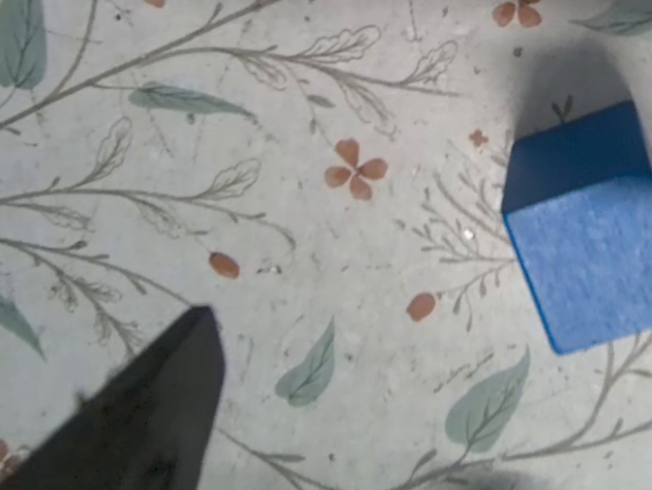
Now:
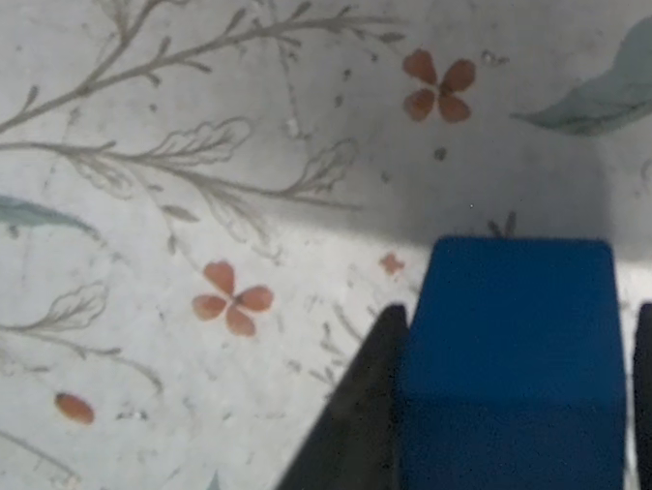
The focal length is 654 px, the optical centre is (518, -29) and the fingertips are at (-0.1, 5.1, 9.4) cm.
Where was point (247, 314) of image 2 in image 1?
[366, 182]
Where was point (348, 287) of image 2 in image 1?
[445, 158]
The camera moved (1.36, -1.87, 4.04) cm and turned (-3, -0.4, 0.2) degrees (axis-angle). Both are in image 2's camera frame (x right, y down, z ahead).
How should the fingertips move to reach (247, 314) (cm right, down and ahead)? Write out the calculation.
In image 1: (366, 182)
Lens distortion: small
With the camera's turn undone = (366, 182) rotated by (3, 0.4, -0.2) degrees = (374, 145)
Parallax in y = 145 - 314 = -169 px
Pixels from centre = 145 - (-29) = 174 px
Depth = (focal length · move down - pixels from centre · move ahead) / parallax = (654 · (-1.87) - 174 · 4.04) / (-169) = (-1222.98 - 702.96) / (-169) = -1925.94 / (-169) = 11.4 cm
Right of the camera ≈ -4.7 cm
Down from the camera ≈ 5.6 cm
Offset = (right, down, depth) - fingertips = (-4.7, 5.6, 11.4) - (-0.1, 5.1, 9.4) = (-4.6, 0.5, 2.0) cm
Between the fingers? no
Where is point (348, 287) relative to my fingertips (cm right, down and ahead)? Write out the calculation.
In image 1: (445, 158)
Lens distortion: small
With the camera's turn undone = (445, 158) rotated by (3, 0.4, -0.2) degrees = (451, 122)
Parallax in y = 122 - 287 = -165 px
Pixels from centre = 122 - (-29) = 151 px
Depth = (focal length · move down - pixels from centre · move ahead) / parallax = (654 · (-1.87) - 151 · 4.04) / (-165) = (-1222.98 - 610.04) / (-165) = -1833.02 / (-165) = 11.1 cm
Right of the camera ≈ -2.9 cm
Down from the camera ≈ 5.0 cm
Offset = (right, down, depth) - fingertips = (-2.9, 5.0, 11.1) - (-0.1, 5.1, 9.4) = (-2.8, -0.1, 1.7) cm
Between the fingers? no
